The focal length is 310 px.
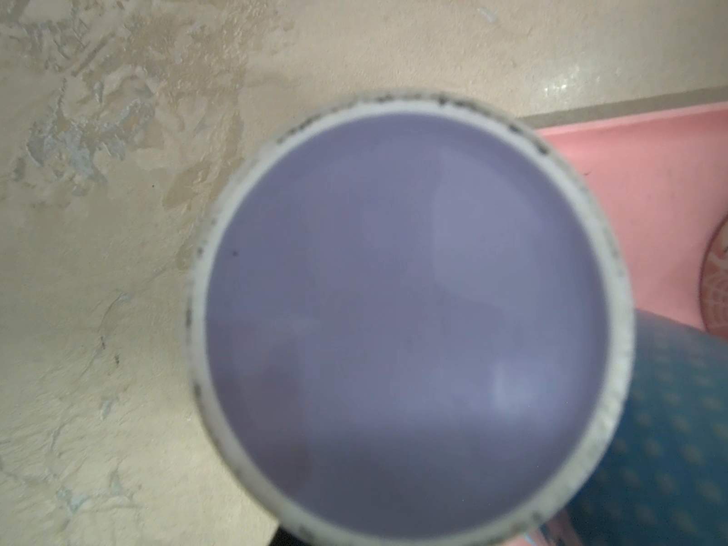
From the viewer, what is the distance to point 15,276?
15.1 cm

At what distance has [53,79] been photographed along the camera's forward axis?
145 millimetres

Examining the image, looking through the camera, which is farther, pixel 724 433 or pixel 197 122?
pixel 197 122

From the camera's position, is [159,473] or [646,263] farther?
[159,473]

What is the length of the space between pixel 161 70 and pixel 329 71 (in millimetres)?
81

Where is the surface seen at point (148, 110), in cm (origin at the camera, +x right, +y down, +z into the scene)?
(-10.4, -7.3, 14.3)

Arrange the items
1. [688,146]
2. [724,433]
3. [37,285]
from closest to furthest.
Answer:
[724,433], [688,146], [37,285]

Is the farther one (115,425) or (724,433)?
(115,425)

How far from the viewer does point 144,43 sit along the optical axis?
142 mm

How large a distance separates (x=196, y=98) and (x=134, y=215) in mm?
61

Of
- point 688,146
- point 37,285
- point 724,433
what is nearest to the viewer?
point 724,433

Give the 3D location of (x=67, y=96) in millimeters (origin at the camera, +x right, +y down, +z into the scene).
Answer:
(-145, -81, 145)

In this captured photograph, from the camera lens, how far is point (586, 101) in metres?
0.132

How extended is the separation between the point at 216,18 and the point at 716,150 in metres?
0.226

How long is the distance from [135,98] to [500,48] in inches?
6.73

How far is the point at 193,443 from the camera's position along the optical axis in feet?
0.490

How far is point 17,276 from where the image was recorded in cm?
15.1

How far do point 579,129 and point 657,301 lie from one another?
7.6 cm

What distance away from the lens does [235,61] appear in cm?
14.0

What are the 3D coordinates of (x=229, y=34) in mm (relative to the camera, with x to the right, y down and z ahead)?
(-63, -105, 139)

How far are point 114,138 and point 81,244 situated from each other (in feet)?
0.168

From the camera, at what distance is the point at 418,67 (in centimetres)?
13.5

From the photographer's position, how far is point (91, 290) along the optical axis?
5.86 inches
